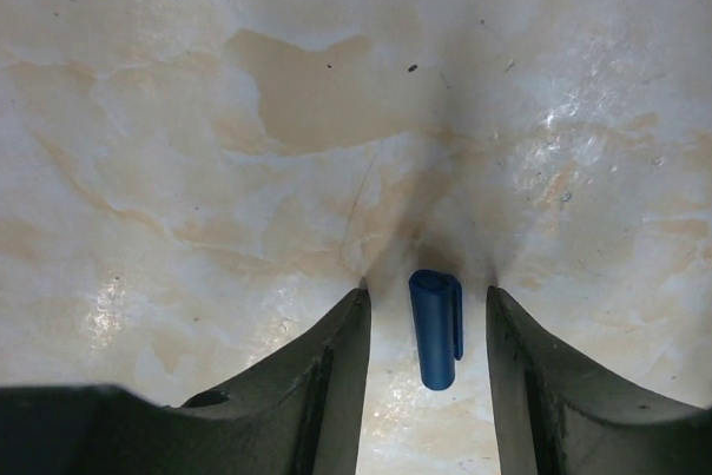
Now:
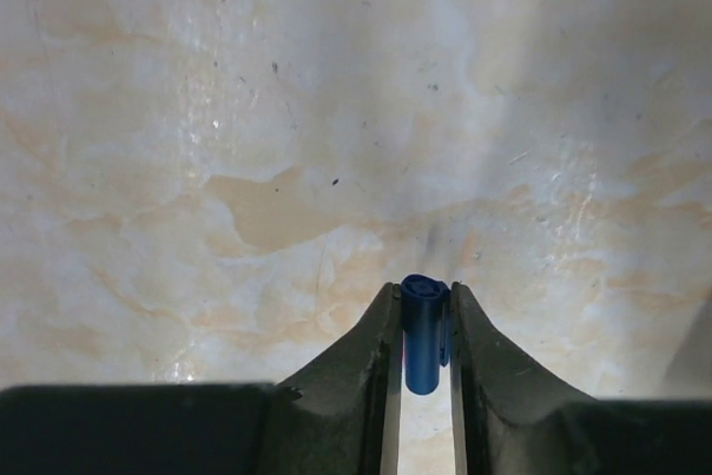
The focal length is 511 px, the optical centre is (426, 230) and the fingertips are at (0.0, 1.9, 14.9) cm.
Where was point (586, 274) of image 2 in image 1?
[685, 238]
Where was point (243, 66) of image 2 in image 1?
out of view
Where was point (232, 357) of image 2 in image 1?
[221, 286]
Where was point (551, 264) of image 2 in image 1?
[649, 220]
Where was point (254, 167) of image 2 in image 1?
[303, 27]
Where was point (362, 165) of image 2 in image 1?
[454, 50]
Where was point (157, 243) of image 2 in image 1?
[143, 117]
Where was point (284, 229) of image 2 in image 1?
[327, 124]
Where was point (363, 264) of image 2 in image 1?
[420, 187]
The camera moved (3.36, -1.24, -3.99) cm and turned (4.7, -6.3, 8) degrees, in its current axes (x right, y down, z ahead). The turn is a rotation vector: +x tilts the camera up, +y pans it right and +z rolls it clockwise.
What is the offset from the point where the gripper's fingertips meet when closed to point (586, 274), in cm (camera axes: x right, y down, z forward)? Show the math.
Same point in image 1: (685, 238)
Lens distortion: small
Without the rotation = (685, 238) rotated by (-4.7, 6.3, -8) degrees = (762, 239)
Disparity in x = 762 - 586 = 176 px
Pixels from centre = 762 - 426 = 336 px
Depth = (focal length * move right - pixels from centre * move ahead) / disparity = (511 * 3.36 - 336 * (-3.99)) / 176 = (1716.96 - (-1340.64)) / 176 = 3057.6 / 176 = 17.4 cm
Right of the camera = (x - centre x) * depth / focal length = (586 - 426) * 17.4 / 511 = 5.4 cm
Down from the camera = (y - centre y) * depth / focal length = (274 - 230) * 17.4 / 511 = 1.5 cm
Offset = (right, down, depth) - fingertips = (5.4, 1.5, 17.4) - (0.0, 1.9, 14.9) = (5.4, -0.4, 2.5) cm
Between the fingers? no
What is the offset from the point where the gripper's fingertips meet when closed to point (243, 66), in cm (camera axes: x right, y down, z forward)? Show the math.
Same point in image 1: out of view, so can't triangulate
Estimated depth ≈ 14.3 cm
Right of the camera = (x - centre x) * depth / focal length = (243 - 426) * 14.3 / 511 = -5.1 cm
Down from the camera = (y - centre y) * depth / focal length = (66 - 230) * 14.3 / 511 = -4.6 cm
Offset = (right, down, depth) - fingertips = (-5.1, -4.6, 14.3) - (0.0, 1.9, 14.9) = (-5.1, -6.5, -0.6) cm
Between the fingers? no
